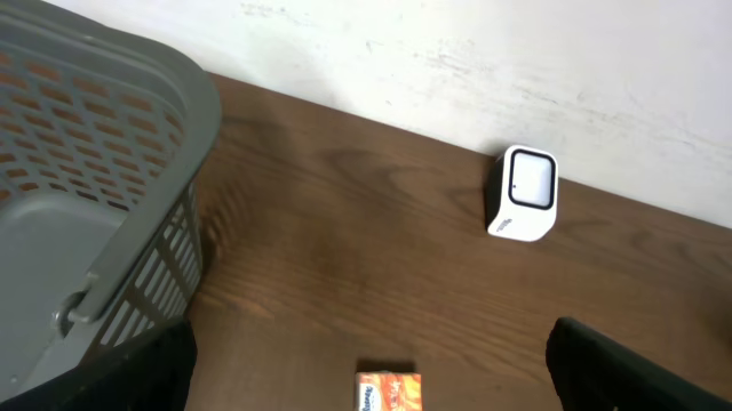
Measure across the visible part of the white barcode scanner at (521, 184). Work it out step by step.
Real size ≈ 14.0 cm
Edges: (519, 239), (523, 146)
Size in pixels = sqrt((523 - 519)^2 + (239 - 146)^2) = 93 px
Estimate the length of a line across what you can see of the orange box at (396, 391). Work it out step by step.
Real size ≈ 7.0 cm
Edges: (358, 391), (420, 391)
Size in pixels = 420 - 358 = 62 px
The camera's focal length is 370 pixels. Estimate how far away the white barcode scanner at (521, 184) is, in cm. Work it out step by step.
Depth = focal length * real size / size in pixels = 370 * 14.0 / 93 = 55.7 cm
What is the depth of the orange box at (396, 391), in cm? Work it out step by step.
Depth = focal length * real size / size in pixels = 370 * 7.0 / 62 = 41.8 cm
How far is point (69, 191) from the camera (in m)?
0.449
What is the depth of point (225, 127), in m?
0.567
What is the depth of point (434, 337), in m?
0.475
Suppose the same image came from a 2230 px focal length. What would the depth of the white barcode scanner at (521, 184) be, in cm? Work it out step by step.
Depth = focal length * real size / size in pixels = 2230 * 14.0 / 93 = 335.7 cm
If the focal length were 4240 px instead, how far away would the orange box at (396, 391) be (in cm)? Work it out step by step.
Depth = focal length * real size / size in pixels = 4240 * 7.0 / 62 = 478.7 cm
